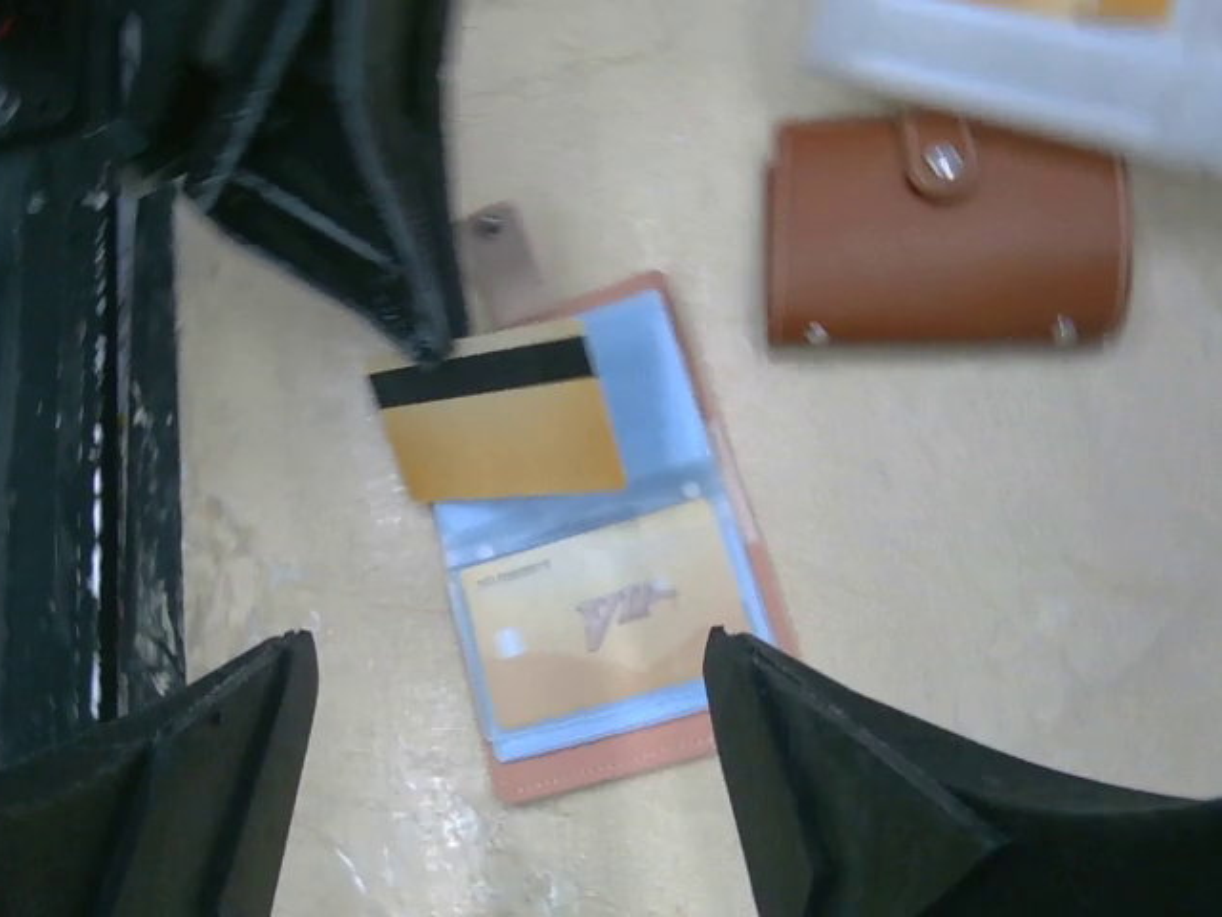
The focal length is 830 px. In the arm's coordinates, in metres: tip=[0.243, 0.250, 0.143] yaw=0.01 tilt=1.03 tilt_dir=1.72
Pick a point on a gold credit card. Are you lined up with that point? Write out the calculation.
Gold credit card: pixel (594, 610)
Where the gripper would land if lowered straight down: (601, 685)
Offset right in the image ≈ -0.001 m
Offset up in the image ≈ 0.023 m
Image right, in the arm's axes = (cos(yaw), sin(yaw)) = (cos(0.01), sin(0.01)) = (1.000, 0.010)
Image up, in the arm's axes = (-sin(yaw), cos(yaw)) = (-0.010, 1.000)
Move = offset right × image right + offset up × image up = -0.001 × (1.000, 0.010) + 0.023 × (-0.010, 1.000) = (-0.001, 0.023) m
New position = tip + move = (0.243, 0.250) + (-0.001, 0.023) = (0.242, 0.273) m
Length of the move = √((-0.001)² + 0.023²) = 0.023 m
Lined up (within 0.02 m)? 0.023 ≥ 0.02, so no
